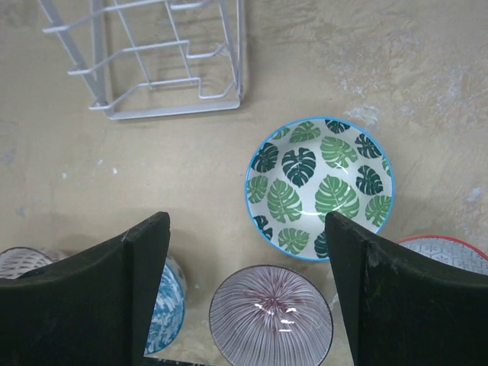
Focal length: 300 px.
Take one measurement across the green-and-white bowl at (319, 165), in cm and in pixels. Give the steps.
Actual size ≈ 12.2 cm
Edges: (253, 222), (382, 150)
Size in the image = √((382 - 253)² + (222 - 150)²) = 148 px
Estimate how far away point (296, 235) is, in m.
0.277
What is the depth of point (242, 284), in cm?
30.5
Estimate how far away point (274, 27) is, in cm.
29.8
